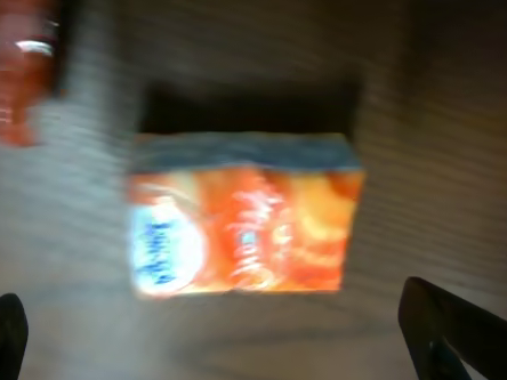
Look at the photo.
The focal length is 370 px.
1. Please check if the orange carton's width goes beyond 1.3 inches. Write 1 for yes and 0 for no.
1
